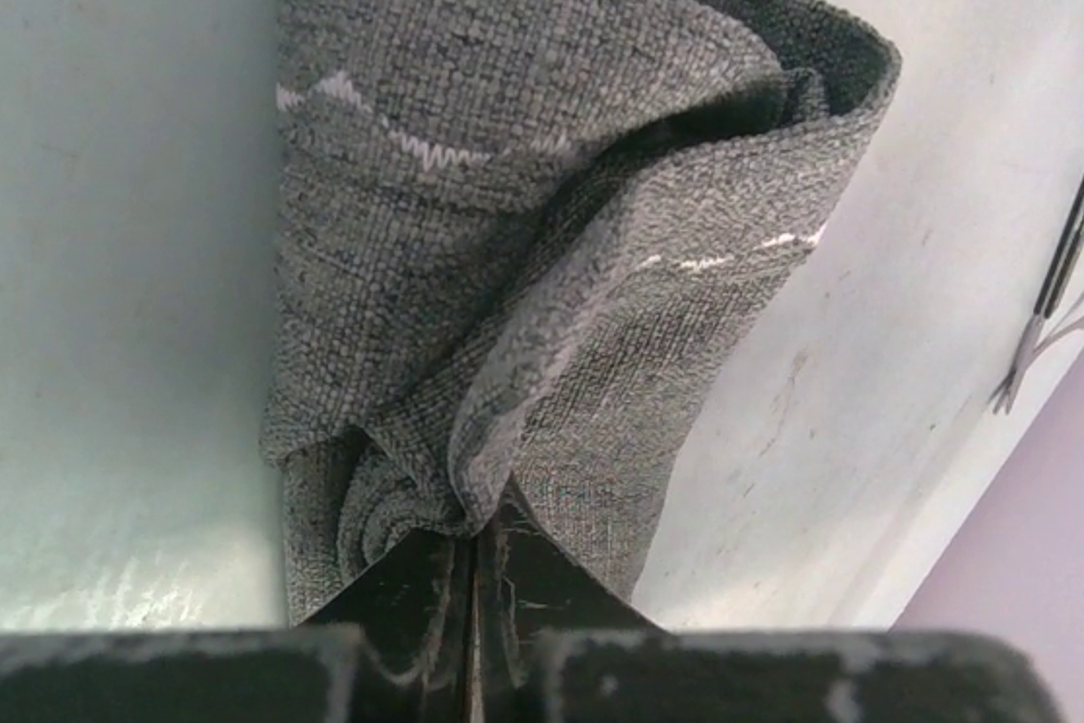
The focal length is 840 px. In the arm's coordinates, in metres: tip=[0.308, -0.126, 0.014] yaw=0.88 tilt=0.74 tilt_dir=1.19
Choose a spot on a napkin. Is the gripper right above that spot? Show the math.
Napkin: pixel (533, 197)
Spot straight below the gripper: (448, 451)
Gap right in the image ~ -0.005 m (measured in the arm's xy plane; from this camera angle, the point appears right of the landing spot)
Gap up in the image ~ 0.063 m
Image right, in the arm's axes = (cos(yaw), sin(yaw)) = (cos(0.88), sin(0.88)) = (0.637, 0.771)
Image up, in the arm's axes = (-sin(yaw), cos(yaw)) = (-0.771, 0.637)
Move = gap right * image right + gap up * image up = -0.005 * (0.637, 0.771) + 0.063 * (-0.771, 0.637) = (-0.052, 0.036) m
Target = tip + move = (0.308, -0.126) + (-0.052, 0.036) = (0.256, -0.090) m
Length of the move = sqrt((-0.052)**2 + 0.036**2) = 0.063 m
Lined up (within 0.02 m)? 0.063 >= 0.02, so no
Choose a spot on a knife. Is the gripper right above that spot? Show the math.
Knife: pixel (1081, 224)
Spot straight below the gripper: (448, 451)
Gap right in the image ~ 0.400 m
Gap up in the image ~ -0.093 m (measured in the arm's xy plane; from this camera angle, the point appears above the landing spot)
Image right, in the arm's axes = (cos(yaw), sin(yaw)) = (cos(0.88), sin(0.88)) = (0.637, 0.771)
Image up, in the arm's axes = (-sin(yaw), cos(yaw)) = (-0.771, 0.637)
Move = gap right * image right + gap up * image up = 0.400 * (0.637, 0.771) + (-0.093) * (-0.771, 0.637) = (0.327, 0.249) m
Target = tip + move = (0.308, -0.126) + (0.327, 0.249) = (0.635, 0.123) m
Length of the move = sqrt(0.327**2 + 0.249**2) = 0.411 m
Lined up (within 0.02 m)? 0.411 >= 0.02, so no
